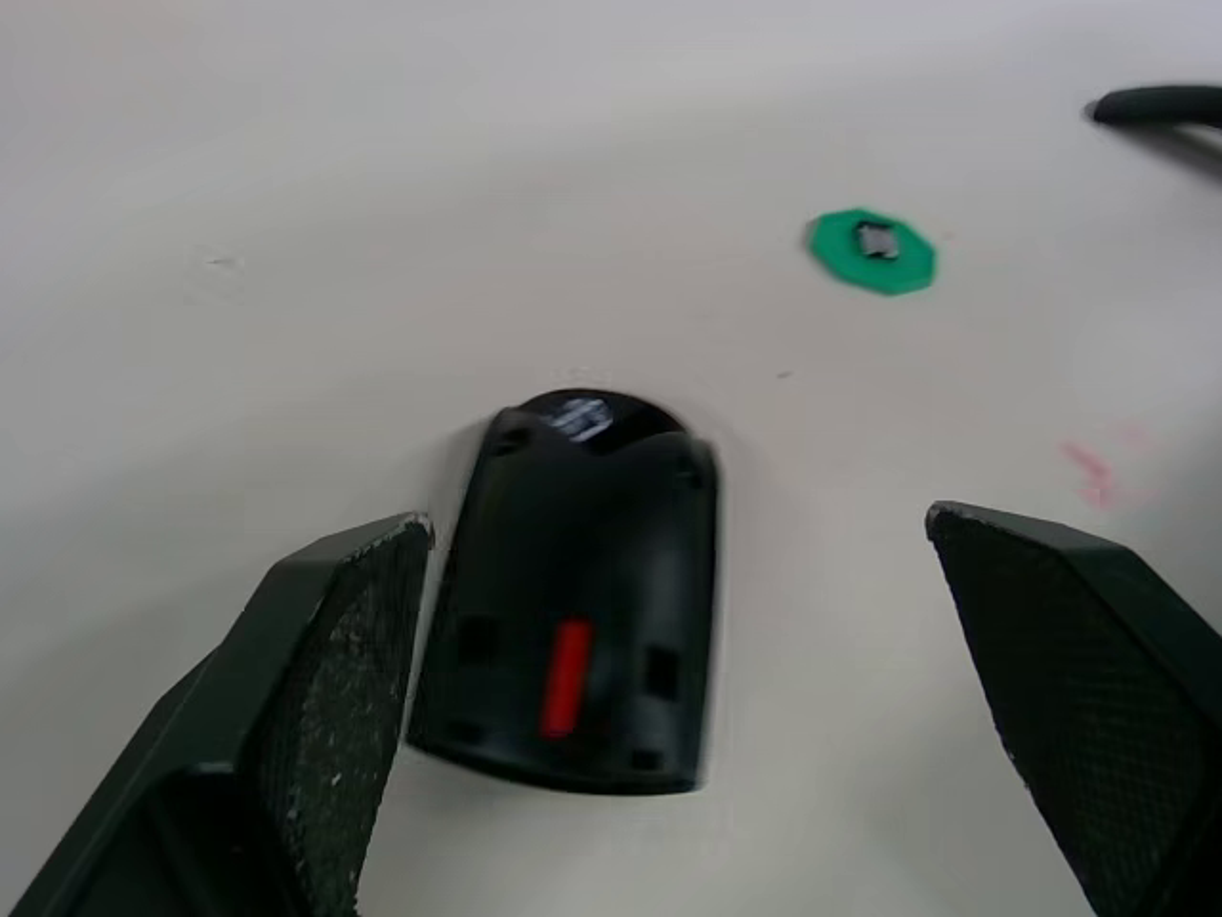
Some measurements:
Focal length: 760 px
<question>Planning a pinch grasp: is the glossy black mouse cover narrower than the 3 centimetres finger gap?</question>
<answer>no</answer>
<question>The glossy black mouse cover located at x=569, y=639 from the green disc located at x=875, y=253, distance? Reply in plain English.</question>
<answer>The real-world distance between the glossy black mouse cover located at x=569, y=639 and the green disc located at x=875, y=253 is approximately 20.3 centimetres.</answer>
